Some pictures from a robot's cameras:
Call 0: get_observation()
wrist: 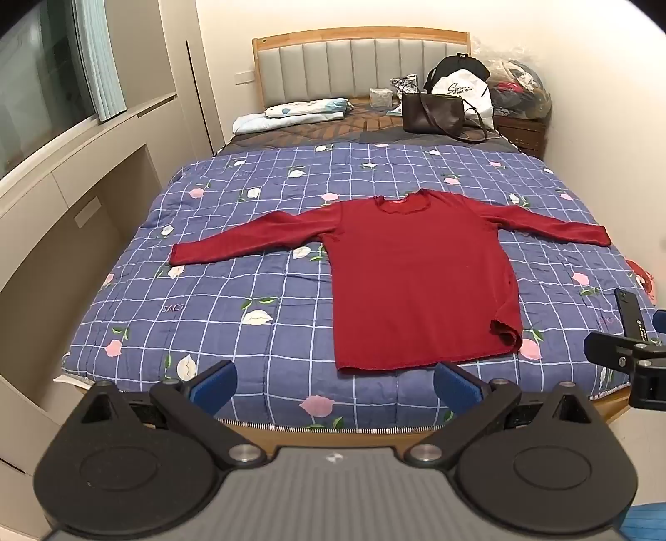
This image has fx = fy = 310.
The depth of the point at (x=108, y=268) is 1.673 m.
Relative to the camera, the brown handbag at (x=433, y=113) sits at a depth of 1.233 m.
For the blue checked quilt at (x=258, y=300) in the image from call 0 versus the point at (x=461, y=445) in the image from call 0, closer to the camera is the point at (x=461, y=445) in the image from call 0.
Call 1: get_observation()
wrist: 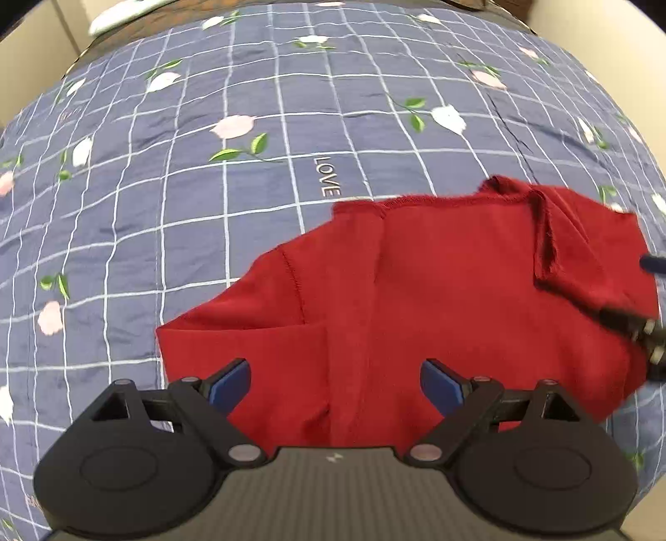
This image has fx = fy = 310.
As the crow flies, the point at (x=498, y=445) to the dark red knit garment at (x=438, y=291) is 0.180 m.
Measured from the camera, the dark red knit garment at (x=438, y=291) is 0.229 m away.
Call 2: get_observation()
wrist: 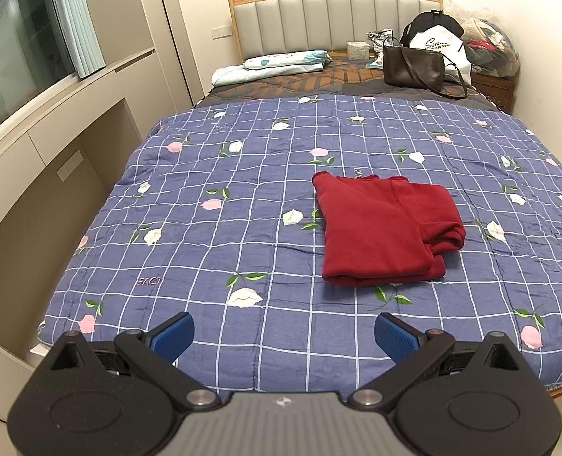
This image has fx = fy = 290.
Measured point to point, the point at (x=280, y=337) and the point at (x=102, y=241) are 0.513 m apart.
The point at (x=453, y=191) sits 0.570 m from the camera.
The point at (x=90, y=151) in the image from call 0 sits 0.945 m from the camera.
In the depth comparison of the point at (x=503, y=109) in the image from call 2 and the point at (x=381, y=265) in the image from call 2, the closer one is the point at (x=381, y=265) in the image from call 2.
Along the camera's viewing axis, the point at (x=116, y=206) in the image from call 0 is 1.616 m out.
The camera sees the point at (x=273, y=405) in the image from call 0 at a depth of 0.471 m.
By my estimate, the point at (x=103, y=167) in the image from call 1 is 0.296 m from the camera.
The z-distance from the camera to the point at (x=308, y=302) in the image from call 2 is 0.433 m.
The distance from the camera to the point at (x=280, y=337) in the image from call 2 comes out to 0.398 m.
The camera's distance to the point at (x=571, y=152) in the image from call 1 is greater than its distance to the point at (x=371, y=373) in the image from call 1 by 0.112 m.
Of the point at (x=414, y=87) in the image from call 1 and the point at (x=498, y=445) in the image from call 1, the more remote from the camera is the point at (x=414, y=87) in the image from call 1.
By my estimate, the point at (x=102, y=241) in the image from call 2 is 0.611 m from the camera.
